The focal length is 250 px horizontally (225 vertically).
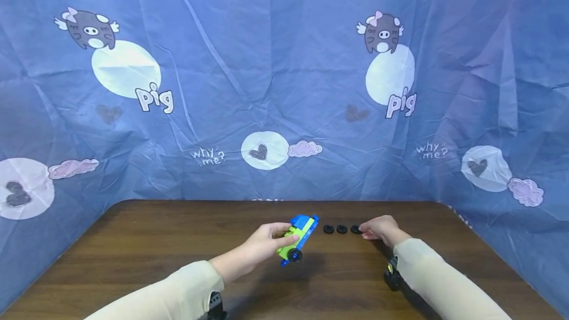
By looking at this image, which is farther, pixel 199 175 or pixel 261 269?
pixel 199 175

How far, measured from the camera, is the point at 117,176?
673mm

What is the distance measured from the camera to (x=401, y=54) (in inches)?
20.32

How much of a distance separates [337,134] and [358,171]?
0.15m

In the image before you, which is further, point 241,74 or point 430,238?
point 430,238

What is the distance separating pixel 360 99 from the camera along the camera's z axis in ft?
1.85

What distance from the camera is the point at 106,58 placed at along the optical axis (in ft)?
1.79

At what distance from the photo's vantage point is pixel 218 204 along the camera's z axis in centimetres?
75.2

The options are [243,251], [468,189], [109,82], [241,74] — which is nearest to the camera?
[243,251]

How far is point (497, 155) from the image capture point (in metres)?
0.55

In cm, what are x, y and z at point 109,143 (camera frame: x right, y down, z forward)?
(-41.0, -4.2, 58.9)

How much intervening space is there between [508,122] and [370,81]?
1.004 ft

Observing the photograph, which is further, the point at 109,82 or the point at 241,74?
the point at 109,82

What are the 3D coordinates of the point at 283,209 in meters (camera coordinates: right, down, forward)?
(-0.003, 0.166, 0.741)

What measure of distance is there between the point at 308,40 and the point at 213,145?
34.5cm

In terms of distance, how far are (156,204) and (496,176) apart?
883 mm

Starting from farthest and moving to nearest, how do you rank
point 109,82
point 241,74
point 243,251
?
point 109,82, point 241,74, point 243,251

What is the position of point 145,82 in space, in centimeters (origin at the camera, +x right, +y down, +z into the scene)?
(-32.2, -19.9, 58.3)

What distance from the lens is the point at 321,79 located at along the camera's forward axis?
0.56 m

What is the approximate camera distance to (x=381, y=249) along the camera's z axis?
1.937 feet

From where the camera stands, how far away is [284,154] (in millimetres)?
655

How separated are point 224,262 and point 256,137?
0.34 m

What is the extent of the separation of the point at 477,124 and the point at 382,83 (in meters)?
0.27
